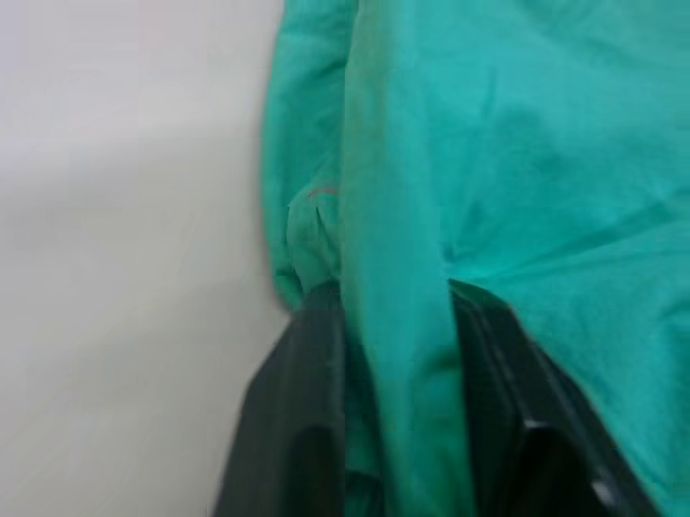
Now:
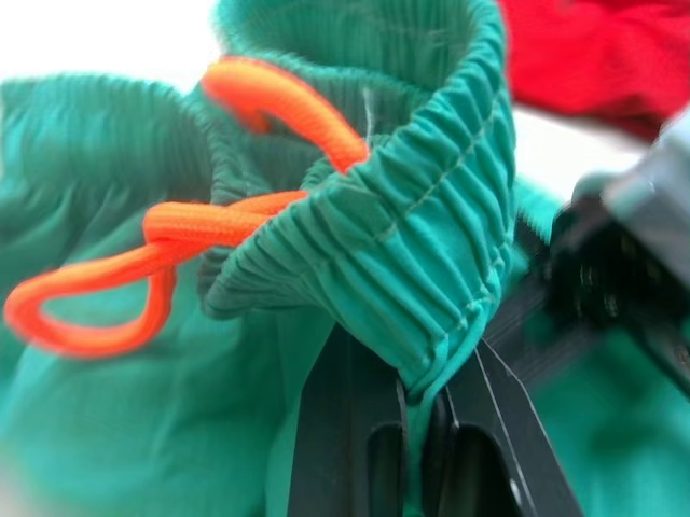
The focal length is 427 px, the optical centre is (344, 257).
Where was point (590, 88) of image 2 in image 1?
out of view
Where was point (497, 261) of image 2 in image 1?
moved
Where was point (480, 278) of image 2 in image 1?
moved
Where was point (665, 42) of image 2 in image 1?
out of view
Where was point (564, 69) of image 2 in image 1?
out of view
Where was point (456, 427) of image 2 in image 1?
on the gripper
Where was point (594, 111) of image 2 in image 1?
out of view
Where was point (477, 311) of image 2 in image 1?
moved
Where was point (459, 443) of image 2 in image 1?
on the gripper
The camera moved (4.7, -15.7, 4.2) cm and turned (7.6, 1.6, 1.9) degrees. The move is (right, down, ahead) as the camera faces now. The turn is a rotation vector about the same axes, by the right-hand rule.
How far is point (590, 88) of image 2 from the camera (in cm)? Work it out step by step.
Match in image 1: out of view, so can't triangulate
Depth ≈ 26.3 cm
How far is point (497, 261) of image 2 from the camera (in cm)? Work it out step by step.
Match in image 1: it moved, so can't triangulate
Depth ≈ 6.4 cm
